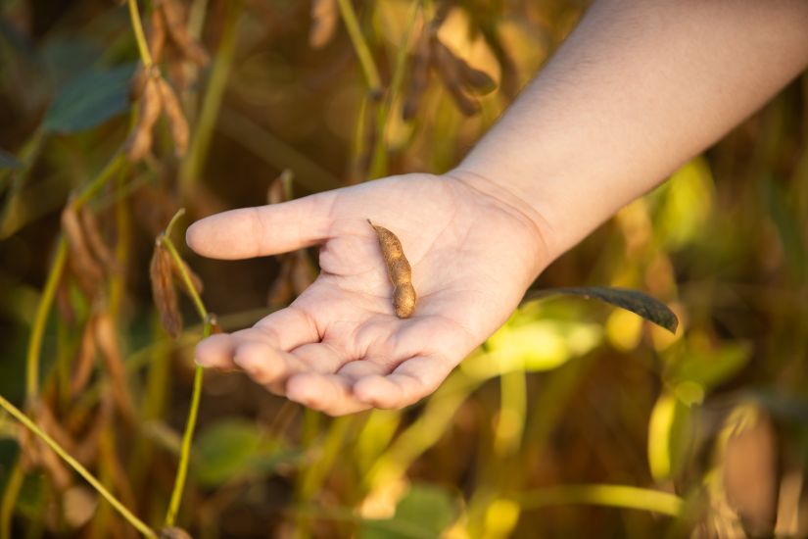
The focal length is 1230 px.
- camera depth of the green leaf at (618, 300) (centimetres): 53.0
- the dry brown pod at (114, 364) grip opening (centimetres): 0.9
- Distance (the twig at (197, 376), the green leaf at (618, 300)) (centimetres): 18.2
